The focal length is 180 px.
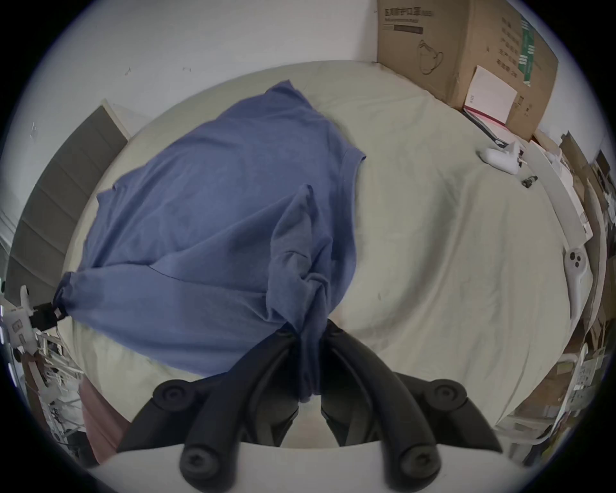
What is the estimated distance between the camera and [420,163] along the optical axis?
0.18 meters

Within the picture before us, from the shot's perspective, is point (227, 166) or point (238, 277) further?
point (227, 166)

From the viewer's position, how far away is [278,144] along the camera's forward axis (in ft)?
0.70

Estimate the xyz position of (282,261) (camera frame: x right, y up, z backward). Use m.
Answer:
(-0.018, -0.010, -0.126)

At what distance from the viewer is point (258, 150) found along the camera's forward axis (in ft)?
0.70

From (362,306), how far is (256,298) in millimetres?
82

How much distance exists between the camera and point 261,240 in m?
0.16

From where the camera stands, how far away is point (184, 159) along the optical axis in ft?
0.78

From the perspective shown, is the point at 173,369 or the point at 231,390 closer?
the point at 231,390

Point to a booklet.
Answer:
(489, 97)

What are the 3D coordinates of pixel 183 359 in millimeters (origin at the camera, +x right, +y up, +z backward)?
(-113, -102, -119)

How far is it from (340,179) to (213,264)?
5.88 inches

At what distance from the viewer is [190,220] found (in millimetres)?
185

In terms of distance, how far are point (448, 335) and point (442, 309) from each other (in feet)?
0.08

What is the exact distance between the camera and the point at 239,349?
0.404 feet

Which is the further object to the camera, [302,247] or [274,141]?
[274,141]

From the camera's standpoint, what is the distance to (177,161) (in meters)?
0.24

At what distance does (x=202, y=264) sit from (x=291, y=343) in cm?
12.2
